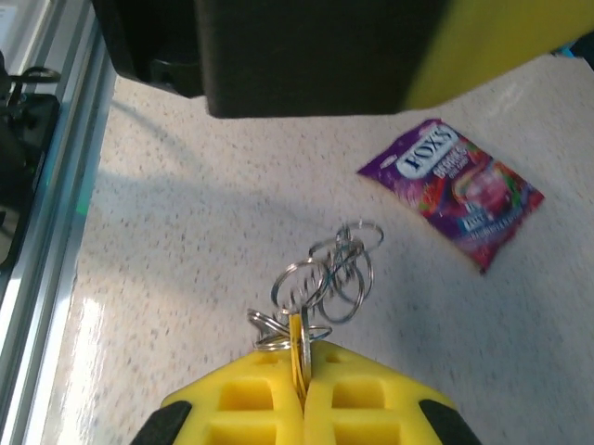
**Question:** If this photo were flipped horizontally, left to right, would the candy packet at (451, 189) be on the left or right side of the yellow key at (298, 336)?
(A) right (B) left
**Answer:** B

**Question:** Which direction, right or left, is a sideways-moving arm going if it passes over the candy packet at (451, 189) before the yellow key at (298, 336)?
(A) right (B) left
**Answer:** B

**Question:** If a sonar at the camera pinged, whose echo would come back last, the candy packet at (451, 189) or the yellow key at (298, 336)?
(A) the yellow key (B) the candy packet
**Answer:** B

**Question:** If the candy packet at (451, 189) gets picked up only if it is not closer to the camera than the yellow key at (298, 336), does the candy packet at (451, 189) get picked up?
(A) yes (B) no
**Answer:** A

